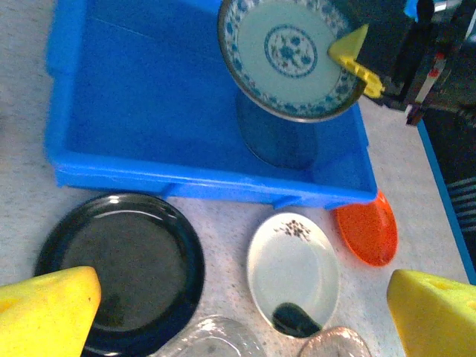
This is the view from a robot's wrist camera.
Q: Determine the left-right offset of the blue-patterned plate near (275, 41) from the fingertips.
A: Right by 3.0 cm.
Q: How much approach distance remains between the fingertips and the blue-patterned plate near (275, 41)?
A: Around 24.0 cm.
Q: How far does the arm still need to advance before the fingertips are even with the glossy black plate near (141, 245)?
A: Around 15.8 cm.
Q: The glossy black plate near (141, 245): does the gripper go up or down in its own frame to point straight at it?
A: Down.
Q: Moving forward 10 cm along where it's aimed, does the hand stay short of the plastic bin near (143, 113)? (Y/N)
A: Y.
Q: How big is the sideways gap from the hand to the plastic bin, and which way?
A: Left by 11.7 cm.
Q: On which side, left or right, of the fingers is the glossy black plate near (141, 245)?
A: Left.
